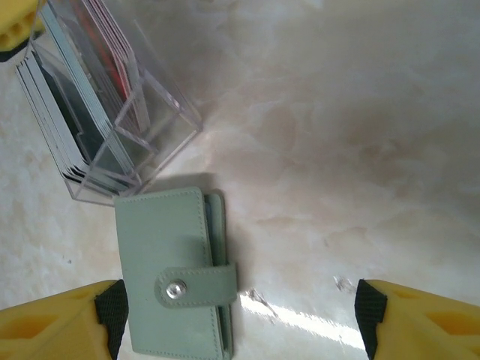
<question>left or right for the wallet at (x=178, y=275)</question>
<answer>Left.</answer>
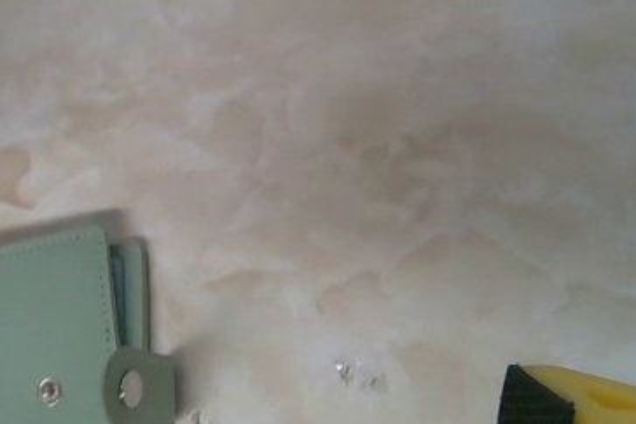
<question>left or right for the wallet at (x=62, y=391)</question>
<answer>Left.</answer>
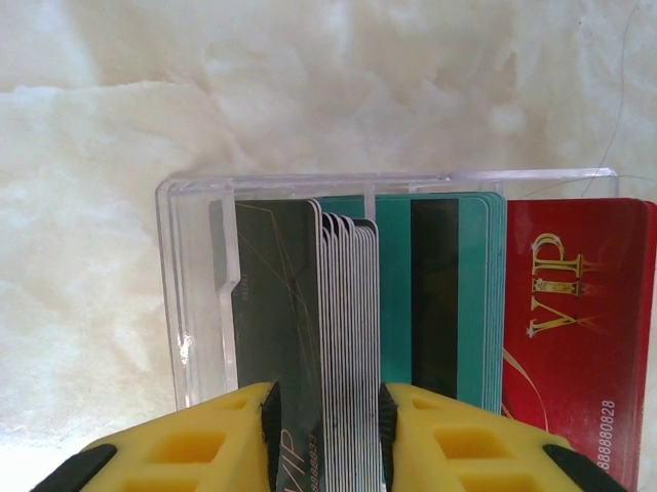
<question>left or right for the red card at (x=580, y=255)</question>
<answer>Right.</answer>
